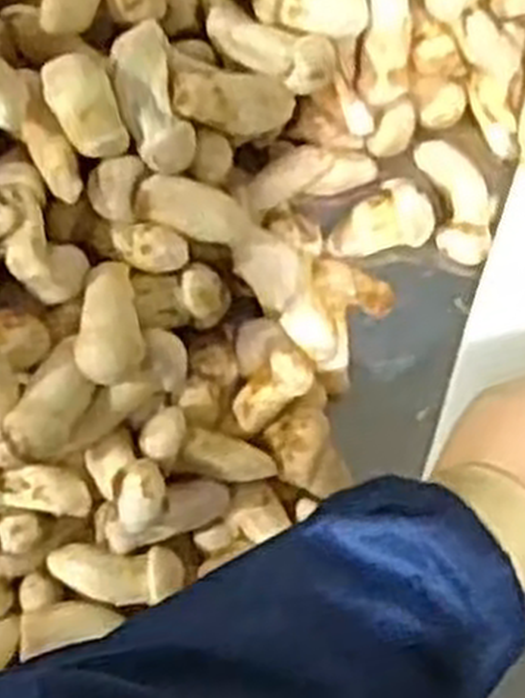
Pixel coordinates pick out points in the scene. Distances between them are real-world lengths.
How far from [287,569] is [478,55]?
11.05 inches

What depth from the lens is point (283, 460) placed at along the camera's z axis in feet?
1.724

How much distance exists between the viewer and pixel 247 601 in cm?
37.0

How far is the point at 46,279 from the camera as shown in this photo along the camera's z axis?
48.4 centimetres

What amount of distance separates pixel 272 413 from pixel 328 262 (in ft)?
0.271

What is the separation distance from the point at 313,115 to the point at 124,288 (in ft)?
0.471

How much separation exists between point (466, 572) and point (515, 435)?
0.078m

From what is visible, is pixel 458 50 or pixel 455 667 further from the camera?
pixel 458 50

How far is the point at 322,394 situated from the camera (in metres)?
0.555

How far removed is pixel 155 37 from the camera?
51.0 centimetres

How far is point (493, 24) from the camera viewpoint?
0.537 metres

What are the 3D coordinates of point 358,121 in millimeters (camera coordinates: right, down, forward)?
(47, -111, 557)

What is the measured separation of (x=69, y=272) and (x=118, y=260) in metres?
0.022

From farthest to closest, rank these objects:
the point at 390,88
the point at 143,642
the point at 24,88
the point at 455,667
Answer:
the point at 390,88
the point at 24,88
the point at 455,667
the point at 143,642

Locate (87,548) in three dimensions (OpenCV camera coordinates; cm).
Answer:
(-7.9, 9.1, 52.7)

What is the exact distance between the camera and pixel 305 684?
35.8 cm

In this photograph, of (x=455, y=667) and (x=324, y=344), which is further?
(x=324, y=344)

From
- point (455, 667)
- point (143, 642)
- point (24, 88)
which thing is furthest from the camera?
point (24, 88)

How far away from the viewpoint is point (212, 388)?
530mm

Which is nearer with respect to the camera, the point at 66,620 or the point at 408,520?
the point at 408,520

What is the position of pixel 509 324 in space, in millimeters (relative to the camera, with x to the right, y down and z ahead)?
(121, -12, 563)

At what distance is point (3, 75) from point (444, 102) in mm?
219

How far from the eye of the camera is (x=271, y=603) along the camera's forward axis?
0.370 metres
